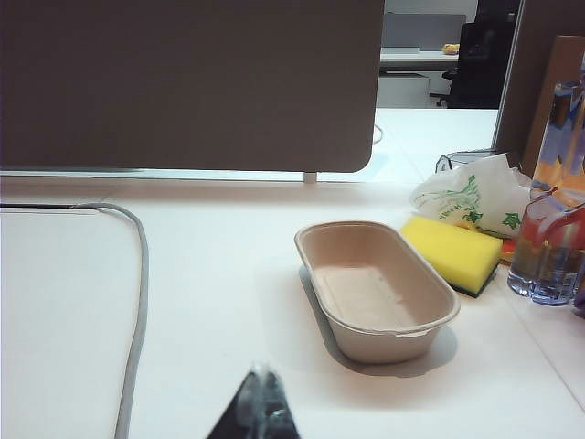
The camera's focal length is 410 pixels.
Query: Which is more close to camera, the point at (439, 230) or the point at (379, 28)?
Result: Weighing the point at (439, 230) against the point at (379, 28) for camera distance, the nearer is the point at (439, 230).
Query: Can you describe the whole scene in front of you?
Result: I see an empty beige tray on a white desk, with a yellow sponge just behind it and a crumpled white plastic bag with green print nearby. A dark panel that looks like a monitor spans the upper left, a grey cable runs down the left side, and a clear glass-like container stands at the right edge. Another desk and a dark chair are visible in the background.
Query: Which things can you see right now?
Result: I can see a beige tray, a yellow sponge, a crumpled plastic bag, a clear container, a grey cable, a dark monitor-like panel, and a desk and chair in the background.
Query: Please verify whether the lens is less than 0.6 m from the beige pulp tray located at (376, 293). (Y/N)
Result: Y.
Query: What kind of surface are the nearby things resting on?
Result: They are resting on a smooth white desktop.
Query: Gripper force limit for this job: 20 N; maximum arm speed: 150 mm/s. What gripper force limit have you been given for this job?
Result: 20 N
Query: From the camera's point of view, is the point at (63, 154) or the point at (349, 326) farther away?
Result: In this photo, of the point at (349, 326) and the point at (63, 154), the more distant one is the point at (63, 154).
